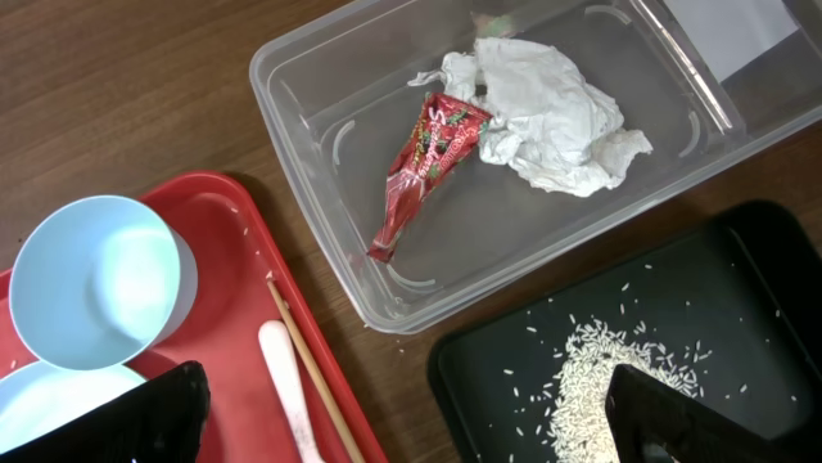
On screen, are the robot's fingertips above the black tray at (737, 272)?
No
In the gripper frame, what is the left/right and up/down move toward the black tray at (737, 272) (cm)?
Right: 25 cm and down: 9 cm
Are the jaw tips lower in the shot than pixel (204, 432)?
No
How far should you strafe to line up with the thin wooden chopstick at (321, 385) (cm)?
Left: 6 cm
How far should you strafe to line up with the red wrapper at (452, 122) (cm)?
Right: 3 cm
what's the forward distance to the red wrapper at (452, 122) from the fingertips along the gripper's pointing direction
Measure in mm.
246 mm
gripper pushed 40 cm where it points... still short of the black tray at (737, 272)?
No
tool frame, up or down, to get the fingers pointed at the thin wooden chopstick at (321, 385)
Down
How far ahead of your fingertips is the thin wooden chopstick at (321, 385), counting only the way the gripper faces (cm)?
15 cm
